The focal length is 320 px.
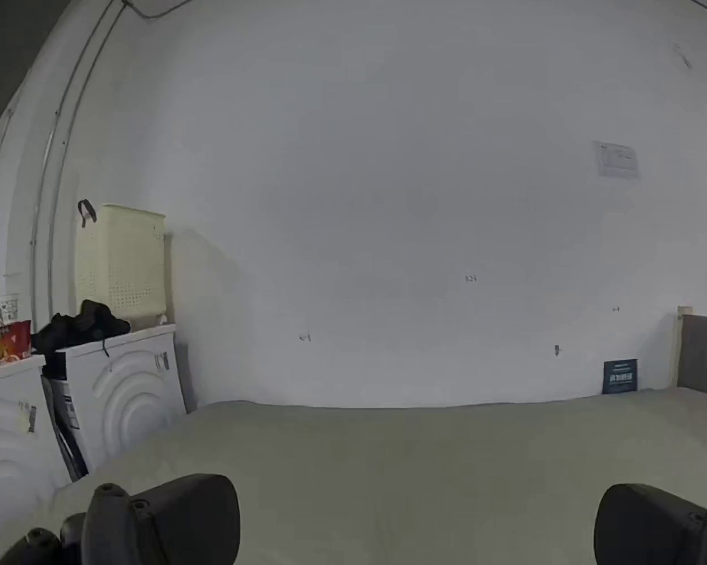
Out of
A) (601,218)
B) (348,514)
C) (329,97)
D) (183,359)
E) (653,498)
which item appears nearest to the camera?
(653,498)

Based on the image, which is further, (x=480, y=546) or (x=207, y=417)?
(x=207, y=417)

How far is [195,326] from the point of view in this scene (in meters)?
1.378

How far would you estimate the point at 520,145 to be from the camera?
1064 millimetres

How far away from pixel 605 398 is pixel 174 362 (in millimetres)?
1741

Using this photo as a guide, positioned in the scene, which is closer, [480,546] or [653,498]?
[653,498]

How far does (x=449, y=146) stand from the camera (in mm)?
1131

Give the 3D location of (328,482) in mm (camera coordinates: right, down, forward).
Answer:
(-74, 434, 612)

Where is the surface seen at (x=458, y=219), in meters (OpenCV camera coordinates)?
(0.374, -0.241, 1.113)

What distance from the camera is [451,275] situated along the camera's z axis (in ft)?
3.645

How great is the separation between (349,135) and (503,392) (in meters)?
1.180

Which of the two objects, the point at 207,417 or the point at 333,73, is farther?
the point at 333,73

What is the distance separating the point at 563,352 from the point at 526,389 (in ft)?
0.674

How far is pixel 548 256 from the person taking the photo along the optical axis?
1.025 meters

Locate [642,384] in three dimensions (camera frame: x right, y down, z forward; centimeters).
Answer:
(118.5, 38.8, 88.6)

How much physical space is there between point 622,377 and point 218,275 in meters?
1.769

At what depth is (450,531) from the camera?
15.97 inches

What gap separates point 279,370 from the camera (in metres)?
1.265

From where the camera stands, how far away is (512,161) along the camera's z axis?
1071 mm

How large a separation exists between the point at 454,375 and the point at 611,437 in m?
0.606

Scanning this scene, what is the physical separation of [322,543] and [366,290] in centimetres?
87.8

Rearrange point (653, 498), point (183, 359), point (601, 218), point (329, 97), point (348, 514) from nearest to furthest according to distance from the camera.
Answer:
point (653, 498), point (348, 514), point (601, 218), point (329, 97), point (183, 359)

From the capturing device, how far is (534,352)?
1022 mm
